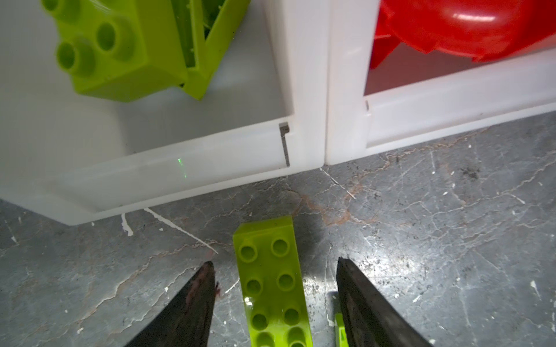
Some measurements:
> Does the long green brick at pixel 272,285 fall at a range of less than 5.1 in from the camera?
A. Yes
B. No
A
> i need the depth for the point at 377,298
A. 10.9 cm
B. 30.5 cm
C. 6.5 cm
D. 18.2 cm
C
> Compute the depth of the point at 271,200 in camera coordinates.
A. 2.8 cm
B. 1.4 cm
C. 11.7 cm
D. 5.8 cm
C
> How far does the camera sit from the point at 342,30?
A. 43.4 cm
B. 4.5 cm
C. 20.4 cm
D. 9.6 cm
B
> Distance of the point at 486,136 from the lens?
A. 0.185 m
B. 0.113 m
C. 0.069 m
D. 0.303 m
B
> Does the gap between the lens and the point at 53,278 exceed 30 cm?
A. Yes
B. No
B
